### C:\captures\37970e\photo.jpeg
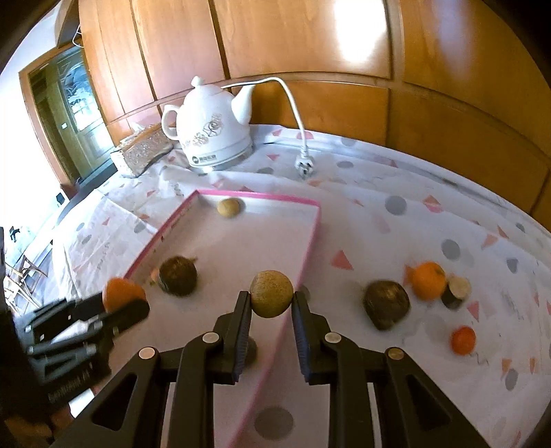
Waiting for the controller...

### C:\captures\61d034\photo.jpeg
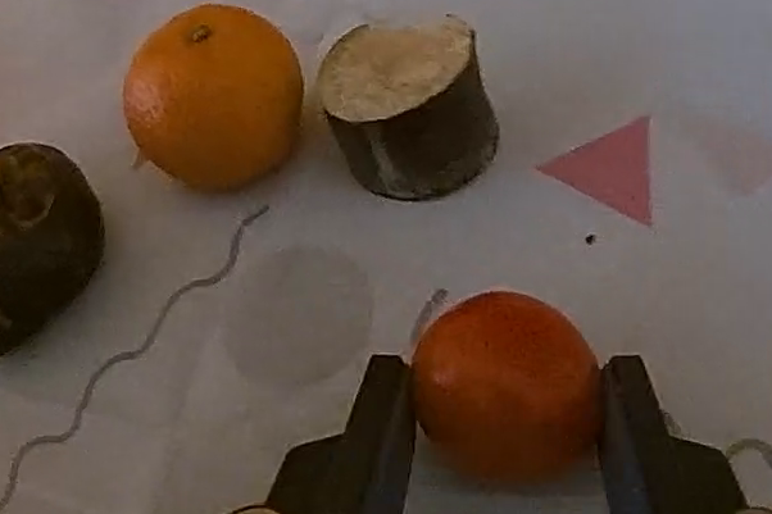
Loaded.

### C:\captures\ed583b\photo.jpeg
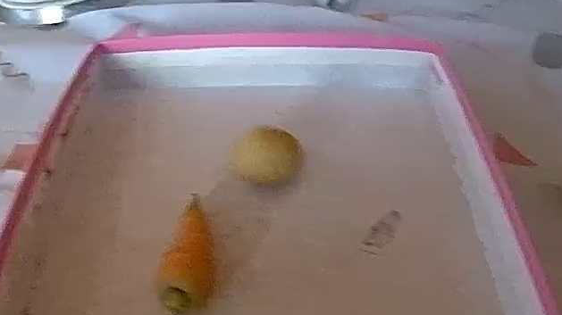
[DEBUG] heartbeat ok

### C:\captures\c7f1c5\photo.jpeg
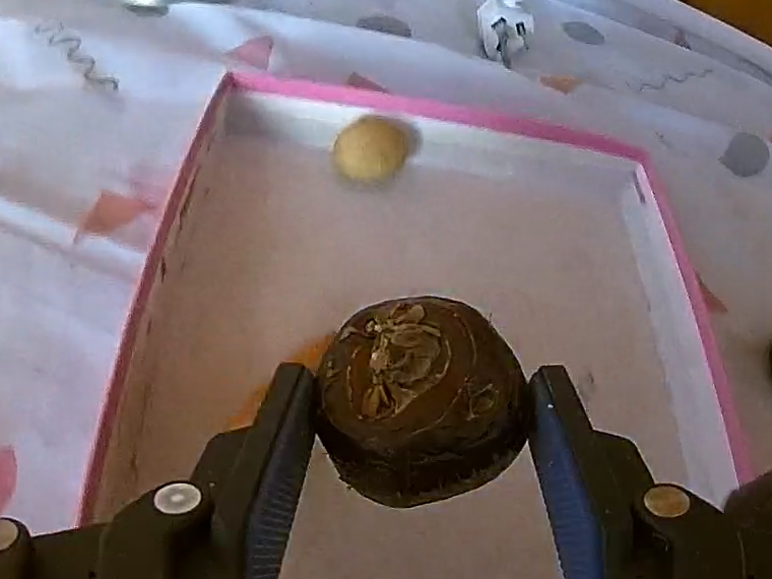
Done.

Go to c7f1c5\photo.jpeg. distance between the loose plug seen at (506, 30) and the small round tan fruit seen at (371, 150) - 149 mm
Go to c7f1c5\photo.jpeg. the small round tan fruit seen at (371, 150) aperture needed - 32 mm
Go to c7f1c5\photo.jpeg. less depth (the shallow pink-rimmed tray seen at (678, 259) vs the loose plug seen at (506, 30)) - the shallow pink-rimmed tray
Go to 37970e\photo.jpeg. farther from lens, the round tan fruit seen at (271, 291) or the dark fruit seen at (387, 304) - the dark fruit
